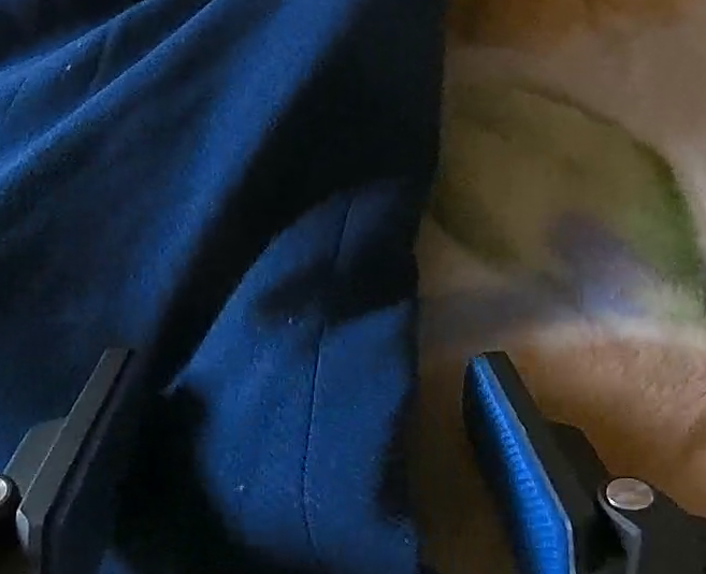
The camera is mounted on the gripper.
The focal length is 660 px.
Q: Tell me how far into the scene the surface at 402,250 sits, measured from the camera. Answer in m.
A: 0.135 meters
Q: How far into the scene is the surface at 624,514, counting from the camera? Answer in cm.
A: 7.5 centimeters
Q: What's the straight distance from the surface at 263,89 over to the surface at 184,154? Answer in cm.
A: 2.3 centimeters
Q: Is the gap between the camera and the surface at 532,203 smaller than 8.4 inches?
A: yes
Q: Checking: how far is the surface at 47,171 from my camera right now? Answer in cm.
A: 14.2 centimeters
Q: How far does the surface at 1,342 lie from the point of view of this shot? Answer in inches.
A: 5.1 inches
